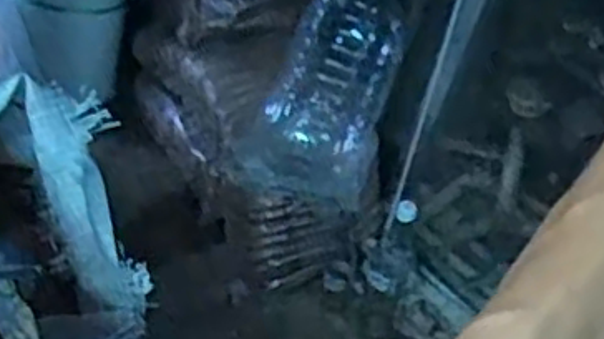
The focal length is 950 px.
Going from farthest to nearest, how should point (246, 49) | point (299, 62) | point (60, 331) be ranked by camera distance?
point (246, 49), point (299, 62), point (60, 331)

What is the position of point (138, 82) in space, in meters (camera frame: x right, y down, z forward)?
(-0.343, -0.183, 1.980)

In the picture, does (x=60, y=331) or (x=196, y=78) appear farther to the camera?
(x=196, y=78)

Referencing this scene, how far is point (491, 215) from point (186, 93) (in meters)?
0.643

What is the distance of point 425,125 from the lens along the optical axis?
1.679m

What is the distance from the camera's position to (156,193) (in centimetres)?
188.1

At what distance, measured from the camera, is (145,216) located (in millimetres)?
1858

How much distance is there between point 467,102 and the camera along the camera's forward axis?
186.1cm

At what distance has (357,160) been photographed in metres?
1.689

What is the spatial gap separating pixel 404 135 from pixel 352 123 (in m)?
0.124

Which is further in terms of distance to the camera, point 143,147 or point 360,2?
point 143,147

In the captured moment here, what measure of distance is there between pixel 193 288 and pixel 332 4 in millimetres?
579

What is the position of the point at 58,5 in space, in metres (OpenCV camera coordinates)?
(-0.524, -0.352, 2.024)

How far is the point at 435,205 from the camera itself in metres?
1.755

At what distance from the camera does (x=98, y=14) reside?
203.7 centimetres

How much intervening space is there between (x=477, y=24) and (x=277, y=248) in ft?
1.682

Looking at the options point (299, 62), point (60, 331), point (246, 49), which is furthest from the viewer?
point (246, 49)

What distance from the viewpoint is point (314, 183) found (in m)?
1.661

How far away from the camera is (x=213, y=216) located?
5.718 ft

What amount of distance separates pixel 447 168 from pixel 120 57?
72.2 centimetres

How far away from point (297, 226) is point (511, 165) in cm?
43.0

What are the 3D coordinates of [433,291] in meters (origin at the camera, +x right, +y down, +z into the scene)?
(0.232, 0.214, 1.692)

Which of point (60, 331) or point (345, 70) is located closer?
point (60, 331)
